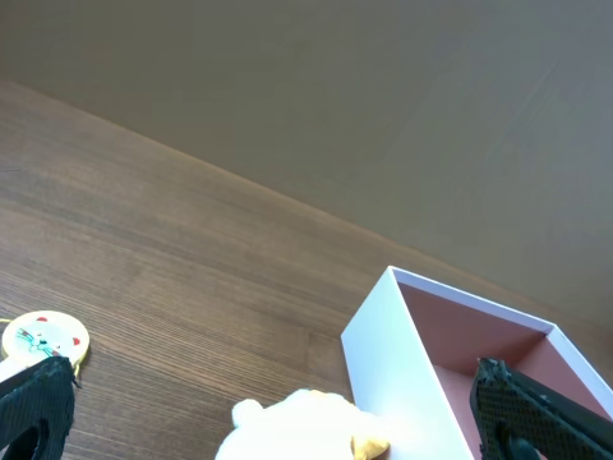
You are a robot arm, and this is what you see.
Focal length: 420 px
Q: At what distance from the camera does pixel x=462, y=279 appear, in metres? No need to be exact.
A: About 0.67 metres.
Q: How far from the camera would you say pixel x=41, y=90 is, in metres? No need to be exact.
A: It's roughly 0.55 metres from the lens.
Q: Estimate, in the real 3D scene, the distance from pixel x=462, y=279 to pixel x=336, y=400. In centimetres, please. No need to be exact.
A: The distance is about 47 centimetres.
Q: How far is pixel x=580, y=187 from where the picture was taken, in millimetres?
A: I'd estimate 630 millimetres.
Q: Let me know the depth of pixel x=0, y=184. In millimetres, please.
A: Depth: 364 millimetres.
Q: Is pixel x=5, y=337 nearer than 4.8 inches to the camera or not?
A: no
